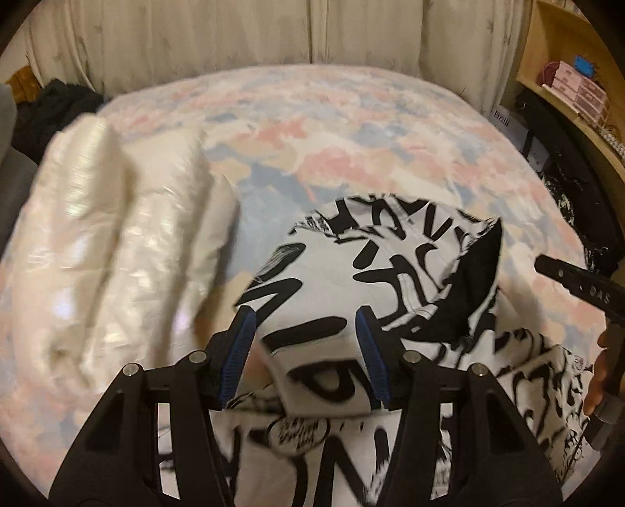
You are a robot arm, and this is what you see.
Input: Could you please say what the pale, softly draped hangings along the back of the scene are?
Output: Curtains
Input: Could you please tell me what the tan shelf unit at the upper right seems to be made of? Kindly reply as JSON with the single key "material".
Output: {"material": "wood"}
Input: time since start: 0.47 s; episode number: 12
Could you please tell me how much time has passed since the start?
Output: 0.47 s
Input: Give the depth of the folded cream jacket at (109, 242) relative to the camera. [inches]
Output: Estimated at 6.1 in.
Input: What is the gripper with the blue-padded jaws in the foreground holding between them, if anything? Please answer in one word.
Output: Nothing
